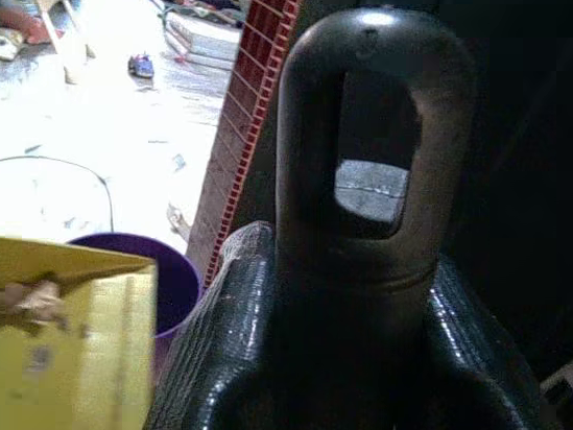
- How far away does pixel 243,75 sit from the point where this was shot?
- 874 millimeters
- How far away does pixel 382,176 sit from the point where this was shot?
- 63 millimeters
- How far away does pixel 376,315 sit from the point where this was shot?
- 61 millimeters
